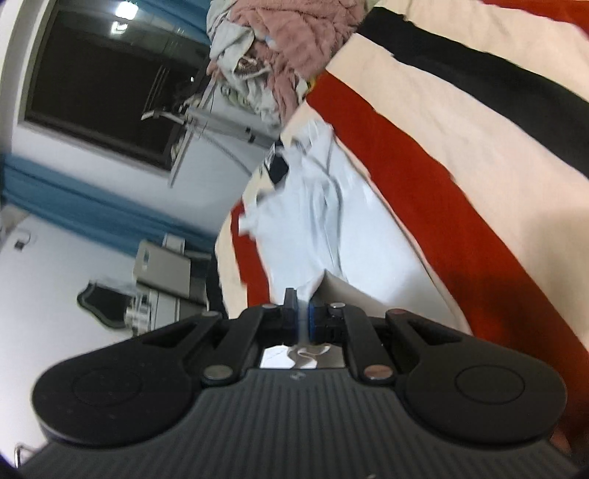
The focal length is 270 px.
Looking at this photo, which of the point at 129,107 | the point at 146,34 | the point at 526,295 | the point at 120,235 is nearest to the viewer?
the point at 526,295

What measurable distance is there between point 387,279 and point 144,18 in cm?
197.7

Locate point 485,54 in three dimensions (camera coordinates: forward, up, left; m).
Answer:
(0.260, 0.245, -0.261)

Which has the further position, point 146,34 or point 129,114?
point 129,114

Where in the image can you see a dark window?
(103, 81)

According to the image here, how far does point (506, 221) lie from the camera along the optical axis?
0.212 m

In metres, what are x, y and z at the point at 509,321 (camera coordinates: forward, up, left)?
(0.182, -0.082, -0.186)

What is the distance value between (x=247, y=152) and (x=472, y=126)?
1.571m

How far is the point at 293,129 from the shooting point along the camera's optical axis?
629 millimetres

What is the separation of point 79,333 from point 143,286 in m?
0.688

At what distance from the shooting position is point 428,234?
0.932 feet

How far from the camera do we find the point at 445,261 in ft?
0.846

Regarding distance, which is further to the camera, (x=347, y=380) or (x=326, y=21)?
(x=326, y=21)

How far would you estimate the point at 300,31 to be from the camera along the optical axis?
85.5cm

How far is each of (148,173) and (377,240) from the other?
6.226 ft

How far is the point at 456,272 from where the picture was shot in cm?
24.4

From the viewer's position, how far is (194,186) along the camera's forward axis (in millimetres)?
1882

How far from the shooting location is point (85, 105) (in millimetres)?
1354
